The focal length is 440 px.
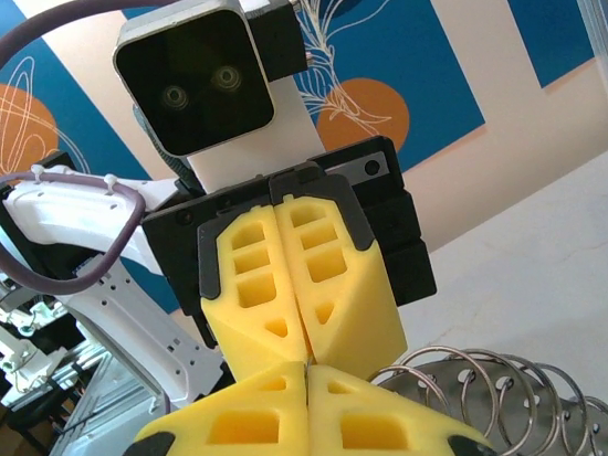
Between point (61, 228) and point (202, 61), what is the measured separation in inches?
11.58

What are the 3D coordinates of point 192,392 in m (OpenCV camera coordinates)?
(-0.122, 0.181, 0.474)

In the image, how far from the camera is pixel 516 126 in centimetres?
75.6

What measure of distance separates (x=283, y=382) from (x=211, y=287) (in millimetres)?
45

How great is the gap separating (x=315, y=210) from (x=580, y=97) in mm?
808

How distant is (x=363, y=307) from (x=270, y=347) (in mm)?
24

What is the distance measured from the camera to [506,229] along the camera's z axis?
27.27 inches

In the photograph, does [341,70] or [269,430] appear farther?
[341,70]

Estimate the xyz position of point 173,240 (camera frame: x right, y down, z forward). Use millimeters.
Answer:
(-49, 5, 162)

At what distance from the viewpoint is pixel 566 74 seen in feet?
2.40

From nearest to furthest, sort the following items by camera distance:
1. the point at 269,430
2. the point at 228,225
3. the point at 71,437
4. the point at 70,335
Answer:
the point at 269,430 → the point at 228,225 → the point at 71,437 → the point at 70,335

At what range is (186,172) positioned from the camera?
249mm

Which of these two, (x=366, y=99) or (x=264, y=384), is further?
(x=366, y=99)

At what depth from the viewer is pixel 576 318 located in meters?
0.48

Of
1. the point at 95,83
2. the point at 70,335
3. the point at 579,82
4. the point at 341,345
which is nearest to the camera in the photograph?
the point at 341,345

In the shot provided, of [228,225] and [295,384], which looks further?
[228,225]

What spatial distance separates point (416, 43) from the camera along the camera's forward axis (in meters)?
0.69

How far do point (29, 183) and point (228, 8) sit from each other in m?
0.35

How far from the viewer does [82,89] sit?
680 millimetres

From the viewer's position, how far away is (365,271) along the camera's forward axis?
10.9 centimetres

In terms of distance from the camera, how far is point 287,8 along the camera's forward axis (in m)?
0.14

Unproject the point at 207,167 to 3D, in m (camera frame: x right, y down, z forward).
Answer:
(-0.037, -0.023, 0.167)

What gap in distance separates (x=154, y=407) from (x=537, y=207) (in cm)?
77.2
